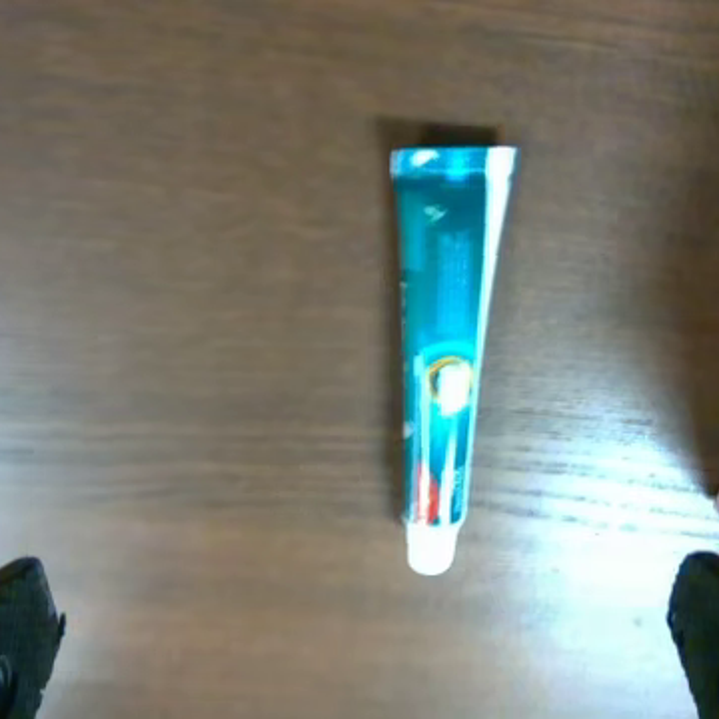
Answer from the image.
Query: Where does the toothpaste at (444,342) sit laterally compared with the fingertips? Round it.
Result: 2 centimeters to the right
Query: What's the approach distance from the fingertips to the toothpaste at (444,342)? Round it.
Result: About 11 centimeters
